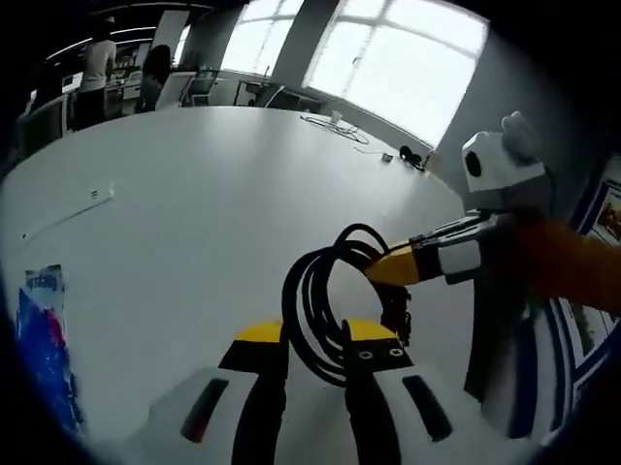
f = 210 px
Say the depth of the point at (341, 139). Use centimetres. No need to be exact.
90 cm
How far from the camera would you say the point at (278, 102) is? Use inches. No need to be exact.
73 in
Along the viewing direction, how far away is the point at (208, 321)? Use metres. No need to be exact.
0.16 m
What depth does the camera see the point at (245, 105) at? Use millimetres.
2440 mm
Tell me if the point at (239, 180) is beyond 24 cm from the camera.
yes
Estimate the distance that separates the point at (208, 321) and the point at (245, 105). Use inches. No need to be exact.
123 in
